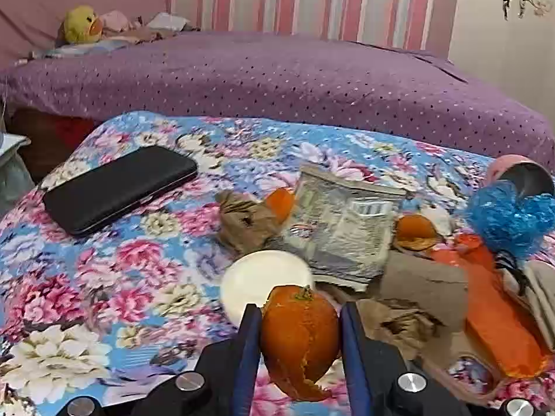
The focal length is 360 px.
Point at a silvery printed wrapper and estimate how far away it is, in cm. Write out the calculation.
Pixel: (347, 228)
Edges: (290, 216), (390, 244)
Apparent size = √((390 - 290)² + (244 - 216)²) = 104 px
Actual size ≈ 8.4 cm
Depth = focal length · actual size / apparent size = 360 · 8.4 / 104 = 29.1 cm
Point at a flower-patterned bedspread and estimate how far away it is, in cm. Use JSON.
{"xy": [36, 351], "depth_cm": 16.4}
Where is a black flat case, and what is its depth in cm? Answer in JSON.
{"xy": [121, 196], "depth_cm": 29.7}
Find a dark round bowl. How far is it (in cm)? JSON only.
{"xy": [528, 181], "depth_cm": 31.8}
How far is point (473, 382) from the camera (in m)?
0.189
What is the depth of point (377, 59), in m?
1.502
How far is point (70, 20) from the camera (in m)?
1.350
